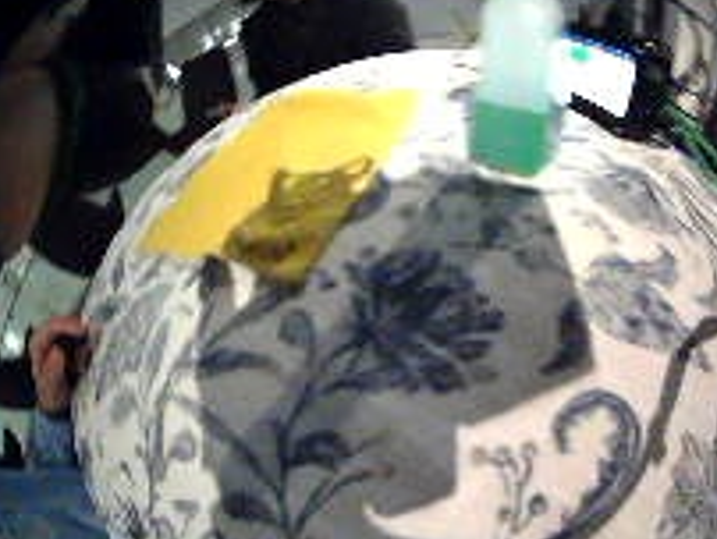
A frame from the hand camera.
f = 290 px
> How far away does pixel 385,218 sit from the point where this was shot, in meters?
around 0.177m
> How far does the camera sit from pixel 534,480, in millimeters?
around 74mm
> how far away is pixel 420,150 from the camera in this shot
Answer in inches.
around 8.4in
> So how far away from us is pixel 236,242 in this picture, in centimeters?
around 19.7cm
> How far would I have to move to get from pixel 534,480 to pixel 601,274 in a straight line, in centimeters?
around 10.4cm
